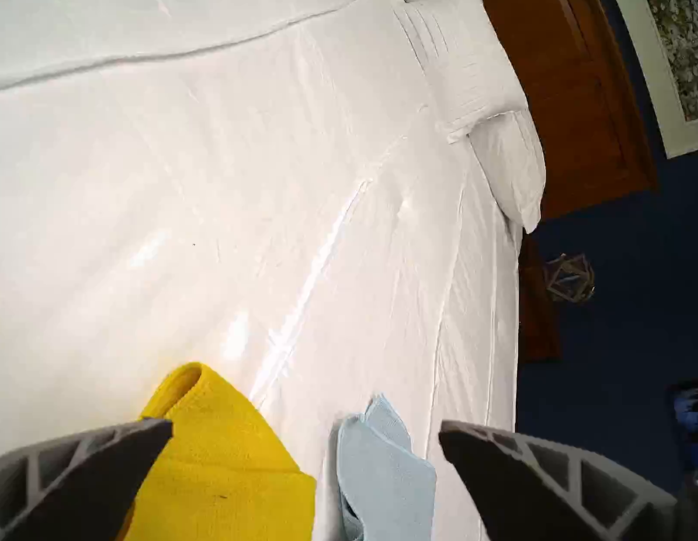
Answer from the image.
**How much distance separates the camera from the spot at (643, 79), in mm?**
1605 millimeters

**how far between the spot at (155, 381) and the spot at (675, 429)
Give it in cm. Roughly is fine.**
181 centimeters

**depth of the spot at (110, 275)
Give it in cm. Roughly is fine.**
18 centimeters

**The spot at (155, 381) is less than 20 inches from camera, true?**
Yes

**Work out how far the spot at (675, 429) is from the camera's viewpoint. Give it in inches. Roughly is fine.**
54 inches

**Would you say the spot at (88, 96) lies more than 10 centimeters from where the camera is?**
Yes

